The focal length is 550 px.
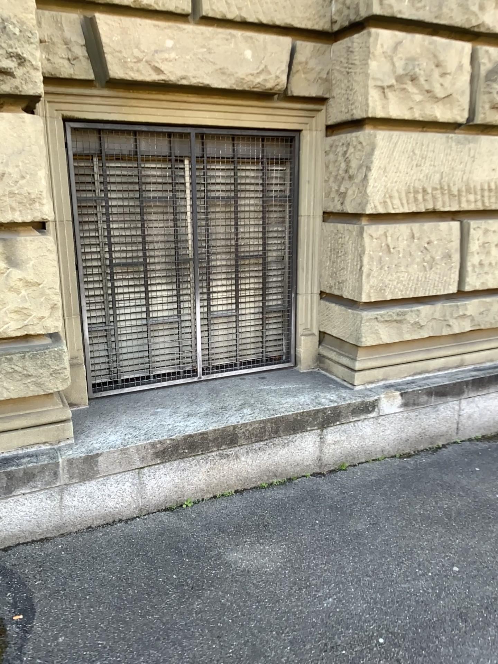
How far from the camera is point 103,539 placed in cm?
255

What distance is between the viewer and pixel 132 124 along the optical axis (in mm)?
2992

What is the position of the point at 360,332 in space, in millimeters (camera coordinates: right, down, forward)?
(678, 44, 3299)

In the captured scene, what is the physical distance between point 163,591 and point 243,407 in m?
1.10

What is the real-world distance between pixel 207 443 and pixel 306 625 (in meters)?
1.03

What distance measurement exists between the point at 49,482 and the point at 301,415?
1345mm

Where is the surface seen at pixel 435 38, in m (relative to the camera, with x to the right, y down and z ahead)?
(1.04, -1.58, 3.03)

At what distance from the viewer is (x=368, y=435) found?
10.8 ft

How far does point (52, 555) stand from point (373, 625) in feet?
4.60

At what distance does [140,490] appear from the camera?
2.73 meters

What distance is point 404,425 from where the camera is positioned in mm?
3387

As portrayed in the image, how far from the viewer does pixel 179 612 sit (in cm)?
212

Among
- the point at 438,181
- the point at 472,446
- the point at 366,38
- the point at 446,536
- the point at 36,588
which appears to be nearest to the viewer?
the point at 36,588

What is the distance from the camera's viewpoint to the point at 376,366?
11.2 feet

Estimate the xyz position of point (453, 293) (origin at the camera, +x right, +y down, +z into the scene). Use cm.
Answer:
(130, -20, 346)

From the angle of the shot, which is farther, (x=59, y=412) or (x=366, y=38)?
(x=366, y=38)

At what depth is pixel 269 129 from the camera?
3271 millimetres

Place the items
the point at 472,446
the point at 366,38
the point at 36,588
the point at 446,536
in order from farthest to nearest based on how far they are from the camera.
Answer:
the point at 472,446 → the point at 366,38 → the point at 446,536 → the point at 36,588

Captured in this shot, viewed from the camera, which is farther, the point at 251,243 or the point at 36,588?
the point at 251,243

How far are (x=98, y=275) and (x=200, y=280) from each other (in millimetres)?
631

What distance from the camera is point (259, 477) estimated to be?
9.81ft

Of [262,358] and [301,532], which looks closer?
[301,532]

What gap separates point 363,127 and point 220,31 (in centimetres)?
91
